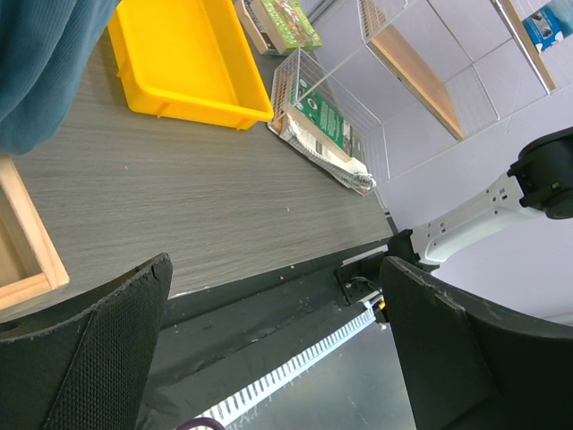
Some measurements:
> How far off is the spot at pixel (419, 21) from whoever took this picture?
The spot at pixel (419, 21) sits 82.9 centimeters from the camera.
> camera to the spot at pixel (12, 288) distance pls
The z-distance from the camera to the spot at pixel (12, 288) is 28.0 centimeters.
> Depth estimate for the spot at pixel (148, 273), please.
The range from the camera to the spot at pixel (148, 273) is 11.9 centimeters.
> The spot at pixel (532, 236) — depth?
The spot at pixel (532, 236) sits 78.1 centimeters from the camera.
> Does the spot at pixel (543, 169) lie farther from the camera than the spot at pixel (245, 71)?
Nope
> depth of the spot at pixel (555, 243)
The spot at pixel (555, 243) lies at roughly 75.4 centimeters from the camera.
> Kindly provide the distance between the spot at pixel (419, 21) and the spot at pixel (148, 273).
In the real scene, the spot at pixel (419, 21) and the spot at pixel (148, 273) are separated by 93.2 centimeters, point to point.
